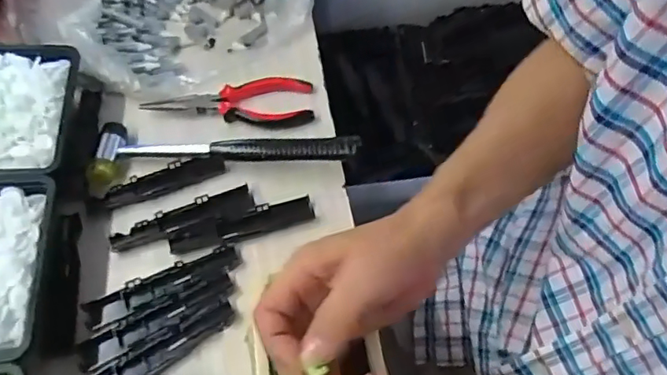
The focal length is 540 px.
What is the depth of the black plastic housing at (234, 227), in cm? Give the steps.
Opposite edges: (169, 245), (313, 206)
Real span ≈ 12.5 cm
Span in pixels = √((313 - 169)² + (245 - 206)²) = 149 px
Distance from the camera = focal length · real span / span in pixels = 540 · 12.5 / 149 = 45.3 cm
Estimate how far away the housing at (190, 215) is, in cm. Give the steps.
Opposite edges: (109, 241), (252, 194)
Real span ≈ 12.7 cm
Span in pixels = √((252 - 109)² + (241 - 194)²) = 151 px
Distance from the camera = focal length · real span / span in pixels = 540 · 12.7 / 151 = 45.4 cm
